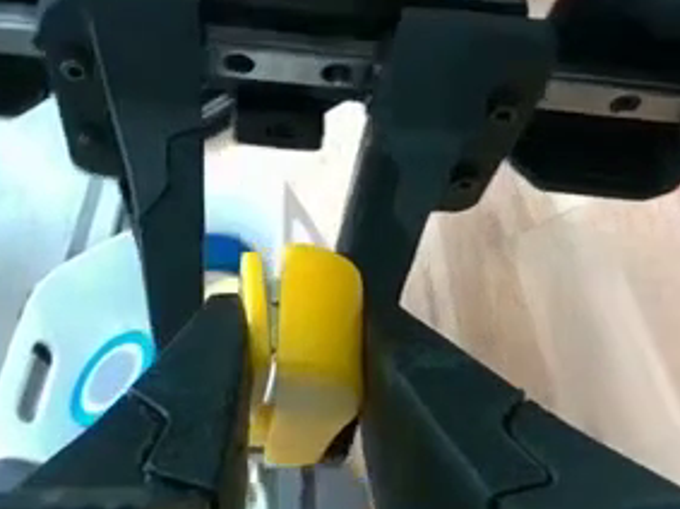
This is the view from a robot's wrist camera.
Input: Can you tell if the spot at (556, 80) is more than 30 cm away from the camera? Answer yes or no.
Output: No.
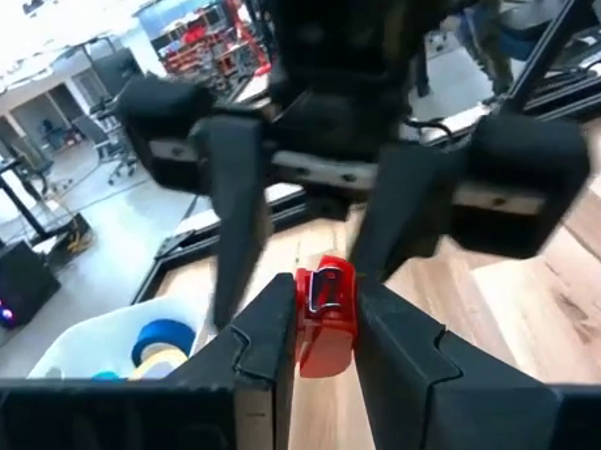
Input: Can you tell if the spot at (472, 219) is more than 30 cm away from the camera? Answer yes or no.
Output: No.
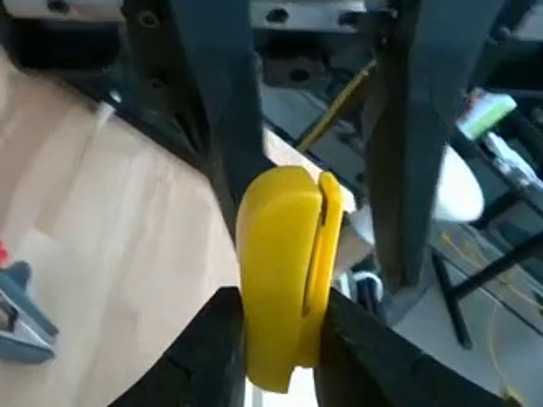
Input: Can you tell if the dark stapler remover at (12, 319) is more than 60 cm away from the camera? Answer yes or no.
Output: No.
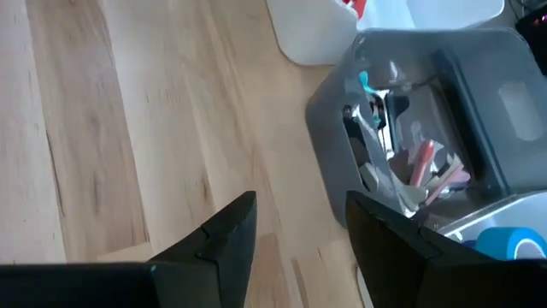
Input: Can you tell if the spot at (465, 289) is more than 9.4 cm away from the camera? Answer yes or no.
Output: No.
